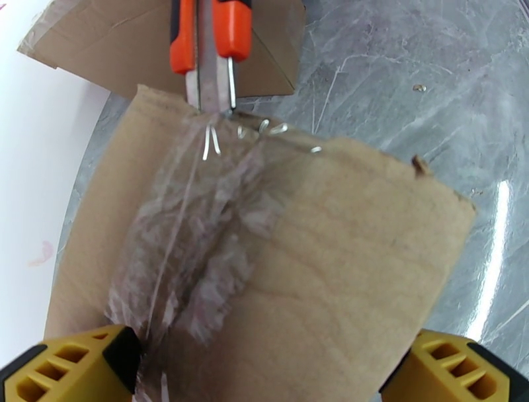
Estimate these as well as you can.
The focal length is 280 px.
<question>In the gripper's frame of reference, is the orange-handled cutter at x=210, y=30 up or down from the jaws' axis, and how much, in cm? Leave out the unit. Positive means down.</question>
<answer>-10.2</answer>
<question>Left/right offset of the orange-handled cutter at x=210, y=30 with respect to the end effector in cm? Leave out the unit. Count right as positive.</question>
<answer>-1.9</answer>
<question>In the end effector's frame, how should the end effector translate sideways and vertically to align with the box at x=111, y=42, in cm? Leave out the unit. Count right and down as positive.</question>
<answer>[-13.0, -12.8]</answer>
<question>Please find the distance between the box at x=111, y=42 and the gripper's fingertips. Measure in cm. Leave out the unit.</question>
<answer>25.0</answer>
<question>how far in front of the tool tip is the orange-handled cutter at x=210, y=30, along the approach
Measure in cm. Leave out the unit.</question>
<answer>4.2</answer>
